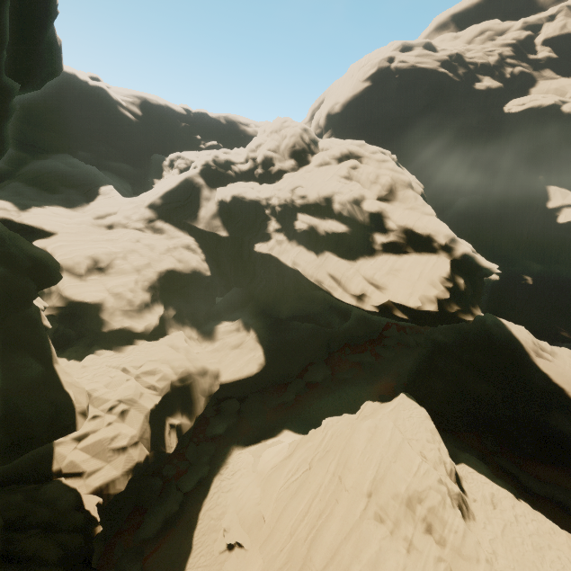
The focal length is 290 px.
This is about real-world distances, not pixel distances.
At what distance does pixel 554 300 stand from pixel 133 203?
63.2 m

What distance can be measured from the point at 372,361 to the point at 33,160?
50968mm

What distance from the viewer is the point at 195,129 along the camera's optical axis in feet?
197

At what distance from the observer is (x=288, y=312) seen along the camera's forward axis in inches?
1181

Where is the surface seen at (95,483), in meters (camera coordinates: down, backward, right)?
(10.12, -14.75, -9.73)

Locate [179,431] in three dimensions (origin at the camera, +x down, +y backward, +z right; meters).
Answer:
(10.05, -19.90, -7.34)

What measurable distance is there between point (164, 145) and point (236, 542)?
192ft

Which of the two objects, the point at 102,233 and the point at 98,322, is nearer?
the point at 98,322

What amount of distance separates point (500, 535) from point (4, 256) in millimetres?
26416

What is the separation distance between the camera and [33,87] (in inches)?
688

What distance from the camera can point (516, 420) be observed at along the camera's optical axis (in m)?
25.5

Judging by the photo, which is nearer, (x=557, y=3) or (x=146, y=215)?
(x=146, y=215)

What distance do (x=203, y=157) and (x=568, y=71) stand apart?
79147mm

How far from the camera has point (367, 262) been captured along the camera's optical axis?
84.4 feet

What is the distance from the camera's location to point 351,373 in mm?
36699

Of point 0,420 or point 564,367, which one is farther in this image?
point 564,367

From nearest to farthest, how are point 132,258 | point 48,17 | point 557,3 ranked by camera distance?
point 48,17 → point 132,258 → point 557,3

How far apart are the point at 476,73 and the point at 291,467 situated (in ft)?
276

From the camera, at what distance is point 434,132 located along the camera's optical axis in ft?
208

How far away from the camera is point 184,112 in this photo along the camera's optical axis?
2338 inches

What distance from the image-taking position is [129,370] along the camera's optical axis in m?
19.7

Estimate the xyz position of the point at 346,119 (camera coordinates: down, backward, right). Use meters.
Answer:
(-41.25, -71.18, 15.12)

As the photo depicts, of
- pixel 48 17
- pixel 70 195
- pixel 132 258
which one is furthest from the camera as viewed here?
pixel 70 195
